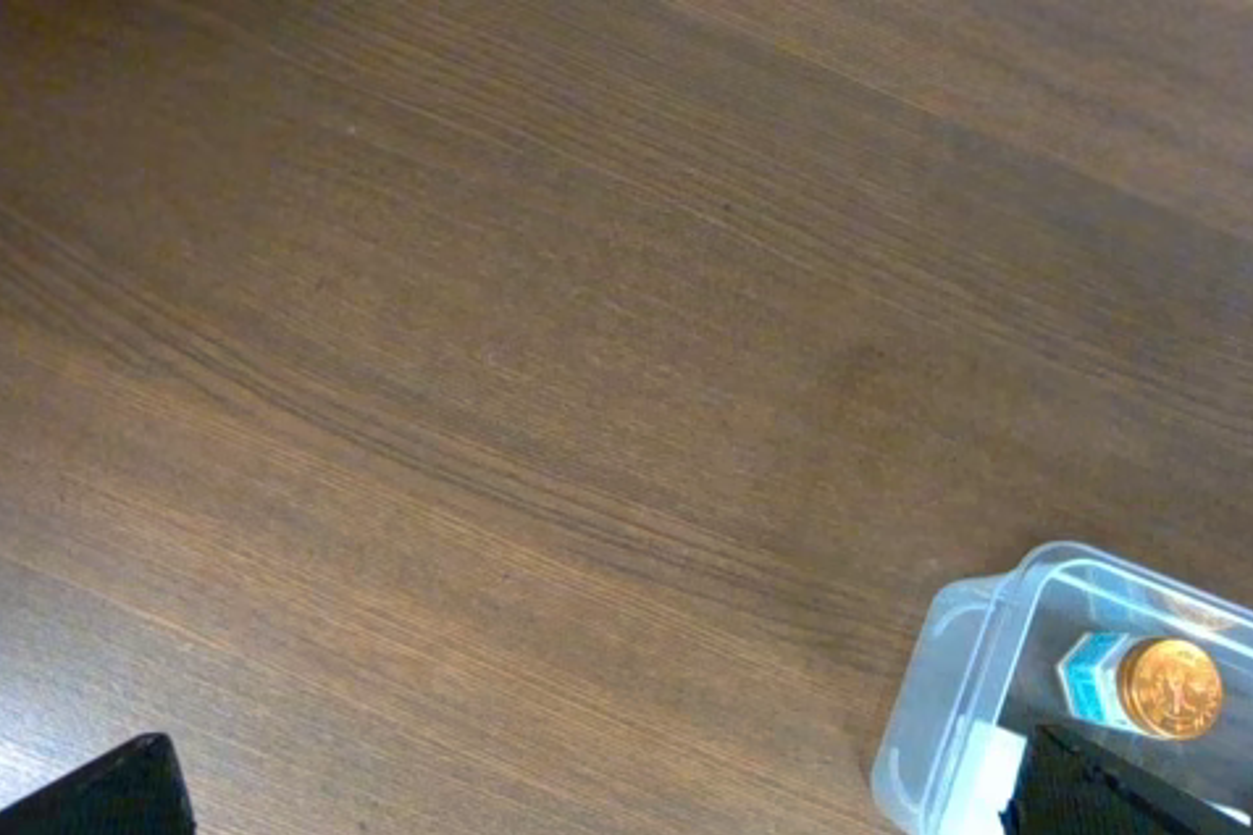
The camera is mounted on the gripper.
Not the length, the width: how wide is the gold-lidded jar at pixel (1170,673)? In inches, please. 1.6 in
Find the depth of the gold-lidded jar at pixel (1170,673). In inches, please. 13.4 in
